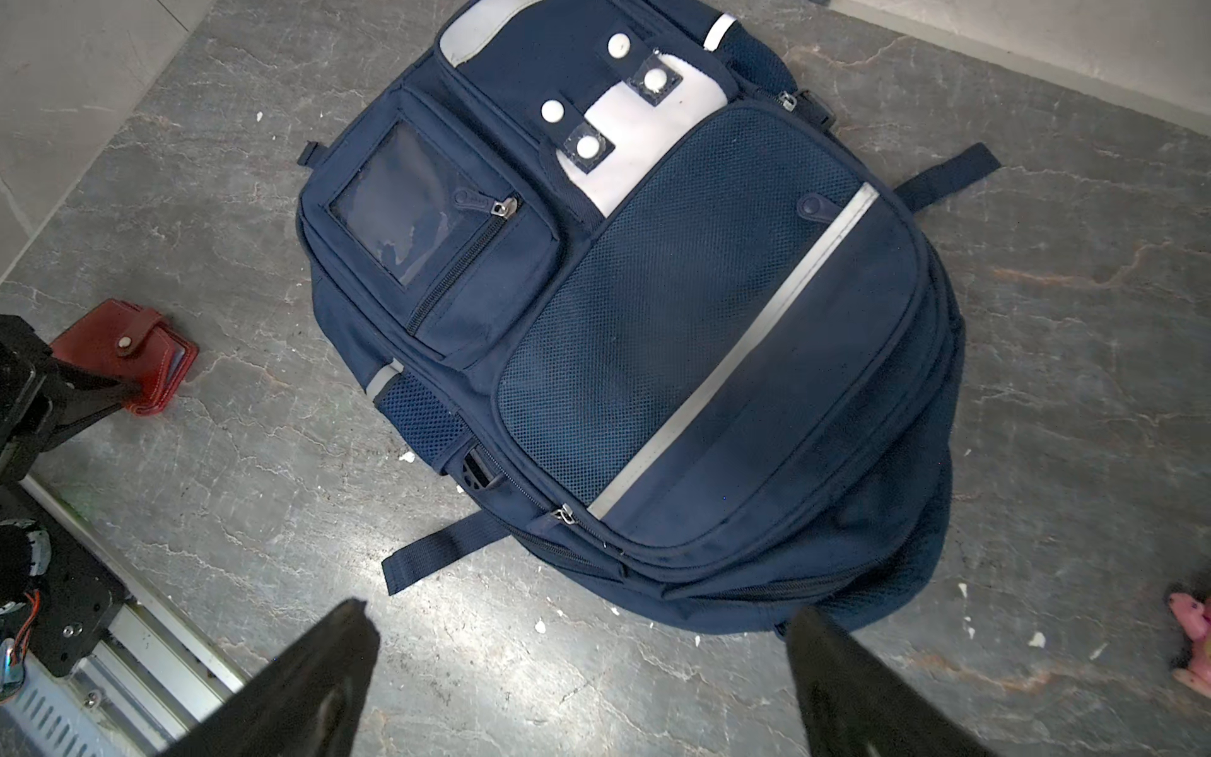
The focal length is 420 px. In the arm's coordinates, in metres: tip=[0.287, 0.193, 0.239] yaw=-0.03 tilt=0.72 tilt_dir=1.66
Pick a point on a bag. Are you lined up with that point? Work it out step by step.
Bag: at (636, 308)
Going straight down, the gripper lands at: (604, 546)
Gap right in the picture ≈ 0.022 m
Gap up in the picture ≈ 0.115 m
Picture right, in the arm's axes = (cos(yaw), sin(yaw)) = (cos(-0.03), sin(-0.03)) = (1.000, -0.030)
Picture up, in the arm's axes = (-sin(yaw), cos(yaw)) = (0.030, 1.000)
Move = gap right × picture right + gap up × picture up = 0.022 × (1.000, -0.030) + 0.115 × (0.030, 1.000) = (0.025, 0.114) m
New position = tip + move = (0.287, 0.193) + (0.025, 0.114) = (0.312, 0.307) m
Distance to move = √(0.025² + 0.114²) = 0.117 m
Lined up (within 0.02 m)? 0.117 ≥ 0.02, so no
